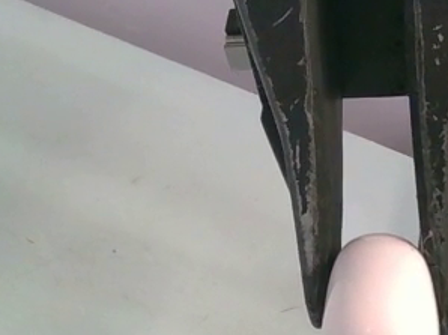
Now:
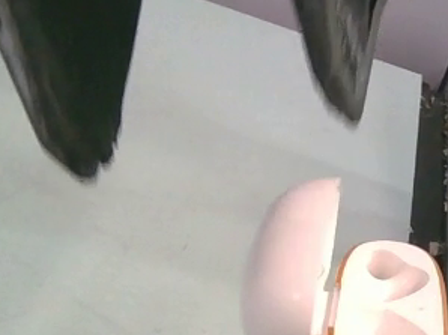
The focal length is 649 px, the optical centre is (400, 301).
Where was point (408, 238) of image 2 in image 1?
hidden
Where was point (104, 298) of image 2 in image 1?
out of view
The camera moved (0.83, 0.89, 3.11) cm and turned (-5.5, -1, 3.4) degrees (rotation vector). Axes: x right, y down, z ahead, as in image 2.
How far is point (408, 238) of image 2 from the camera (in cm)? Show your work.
Match in image 1: hidden, so can't triangulate
Estimated depth ≈ 41.4 cm
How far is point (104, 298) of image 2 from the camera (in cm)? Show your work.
Match in image 1: out of view, so can't triangulate
Estimated depth ≈ 30.3 cm
